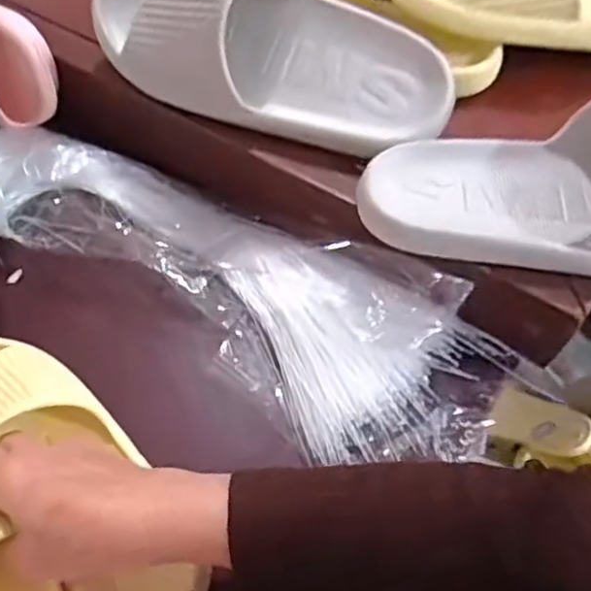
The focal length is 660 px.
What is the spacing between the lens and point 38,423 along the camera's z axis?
0.391 m

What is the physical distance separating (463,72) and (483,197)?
0.135 meters

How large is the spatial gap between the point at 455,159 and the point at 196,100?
0.190 metres

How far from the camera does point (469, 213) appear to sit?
17.86 inches

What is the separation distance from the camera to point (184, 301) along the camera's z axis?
501 millimetres

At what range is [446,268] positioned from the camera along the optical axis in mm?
450

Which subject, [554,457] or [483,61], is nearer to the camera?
[483,61]

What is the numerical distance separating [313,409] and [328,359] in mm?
38

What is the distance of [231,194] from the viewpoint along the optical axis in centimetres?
53.2

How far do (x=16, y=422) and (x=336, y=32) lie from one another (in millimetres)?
354

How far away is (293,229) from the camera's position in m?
0.516

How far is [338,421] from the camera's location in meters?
0.446

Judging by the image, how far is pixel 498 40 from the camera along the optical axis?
1.758 ft

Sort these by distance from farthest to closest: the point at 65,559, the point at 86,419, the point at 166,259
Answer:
the point at 166,259
the point at 86,419
the point at 65,559

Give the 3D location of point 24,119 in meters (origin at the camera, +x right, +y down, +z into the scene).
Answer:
(-0.231, -0.149, 0.549)

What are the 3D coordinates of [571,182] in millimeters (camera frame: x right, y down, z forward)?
(179, -73, 471)

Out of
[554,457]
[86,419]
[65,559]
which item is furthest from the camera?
[554,457]

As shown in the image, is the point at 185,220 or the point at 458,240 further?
the point at 185,220

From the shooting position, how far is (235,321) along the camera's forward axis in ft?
1.607

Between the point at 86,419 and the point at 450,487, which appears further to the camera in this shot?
the point at 86,419

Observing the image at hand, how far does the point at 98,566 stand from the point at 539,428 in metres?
1.009

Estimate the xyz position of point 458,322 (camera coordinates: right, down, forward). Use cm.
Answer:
(11.0, 2.0, 47.3)

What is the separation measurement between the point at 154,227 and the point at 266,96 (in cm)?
13.2
